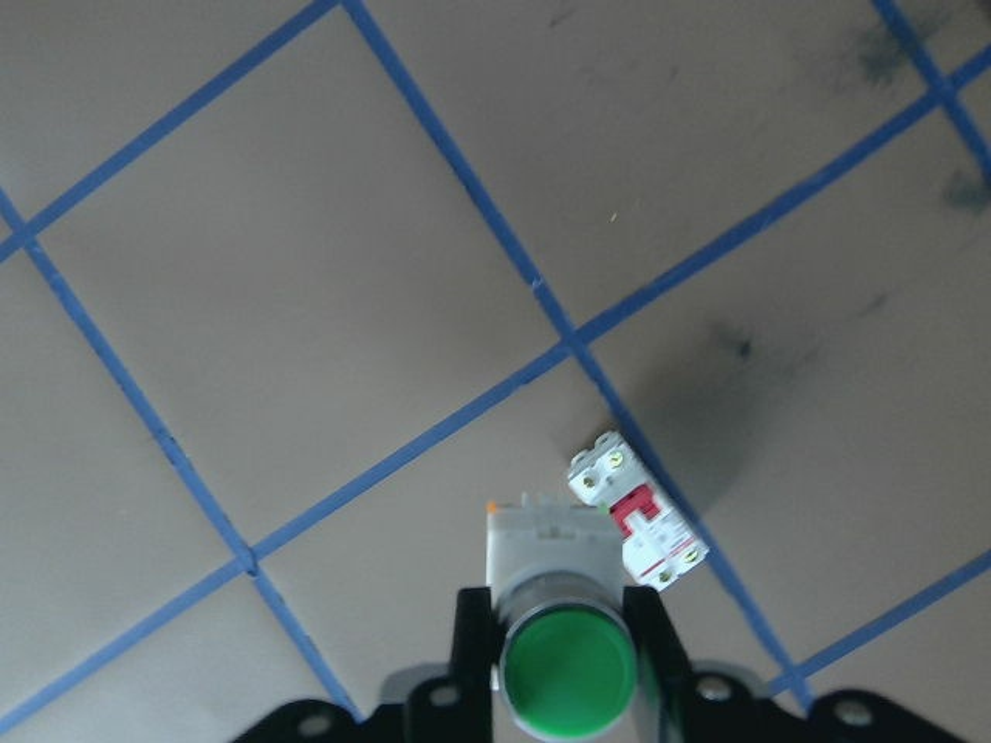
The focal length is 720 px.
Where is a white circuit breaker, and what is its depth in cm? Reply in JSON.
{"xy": [638, 519], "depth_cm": 36.3}
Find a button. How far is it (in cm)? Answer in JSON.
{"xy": [569, 675], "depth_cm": 13.5}
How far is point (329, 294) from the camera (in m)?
0.42
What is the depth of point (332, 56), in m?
0.41
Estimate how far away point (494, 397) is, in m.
0.42
